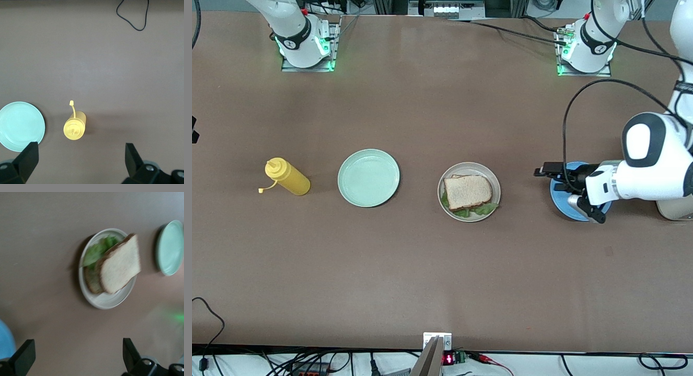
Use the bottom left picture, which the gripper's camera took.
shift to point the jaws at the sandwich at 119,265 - 7.8 centimeters to the right, then 9.3 centimeters up
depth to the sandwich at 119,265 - 34.2 centimeters
